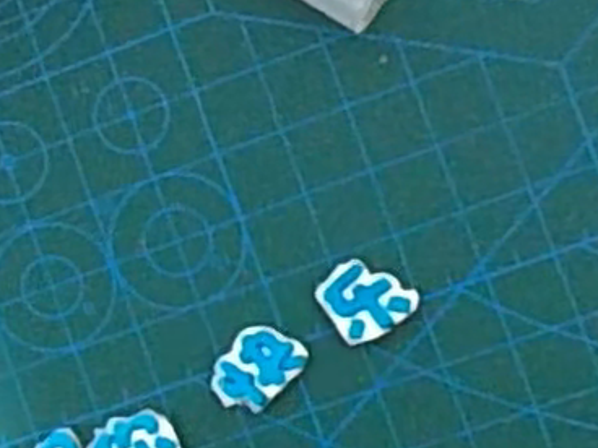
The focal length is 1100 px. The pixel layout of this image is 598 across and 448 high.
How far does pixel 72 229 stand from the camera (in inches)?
6.42

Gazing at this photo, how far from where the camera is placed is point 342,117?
164 mm

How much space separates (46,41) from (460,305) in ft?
0.238

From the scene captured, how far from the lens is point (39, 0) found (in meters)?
0.163

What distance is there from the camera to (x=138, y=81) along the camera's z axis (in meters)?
0.163

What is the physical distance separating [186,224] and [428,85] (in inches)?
1.60

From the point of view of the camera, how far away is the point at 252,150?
0.164 meters

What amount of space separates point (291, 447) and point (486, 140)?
0.174 feet

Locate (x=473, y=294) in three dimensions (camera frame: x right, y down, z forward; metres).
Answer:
(0.025, 0.010, 0.165)

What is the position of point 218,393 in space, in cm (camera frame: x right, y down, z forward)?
(-1.2, 2.5, 16.2)

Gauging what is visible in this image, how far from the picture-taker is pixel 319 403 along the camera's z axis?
164 millimetres

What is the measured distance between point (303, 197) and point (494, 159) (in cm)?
2.8

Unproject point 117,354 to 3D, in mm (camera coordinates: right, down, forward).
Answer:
(-27, 20, 163)

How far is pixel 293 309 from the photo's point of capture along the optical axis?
0.164m

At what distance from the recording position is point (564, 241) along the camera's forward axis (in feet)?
0.543

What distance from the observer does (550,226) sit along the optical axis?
0.165 meters

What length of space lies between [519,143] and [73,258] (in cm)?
6.7

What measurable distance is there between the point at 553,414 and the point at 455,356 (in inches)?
0.63
